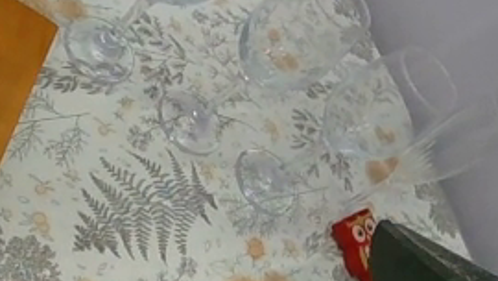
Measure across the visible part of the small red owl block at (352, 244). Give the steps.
Real size ≈ 5.8 cm
Endpoints: (349, 272), (356, 213)
Size in pixels = √((356 - 349)² + (272 - 213)²) = 59 px
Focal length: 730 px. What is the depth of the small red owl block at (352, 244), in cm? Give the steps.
Depth = focal length · real size / size in pixels = 730 · 5.8 / 59 = 71.8 cm
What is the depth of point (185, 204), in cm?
62.4
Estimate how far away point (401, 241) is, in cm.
13.2
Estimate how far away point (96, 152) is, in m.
0.60
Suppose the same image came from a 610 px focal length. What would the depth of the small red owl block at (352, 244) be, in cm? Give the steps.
Depth = focal length · real size / size in pixels = 610 · 5.8 / 59 = 60.0 cm
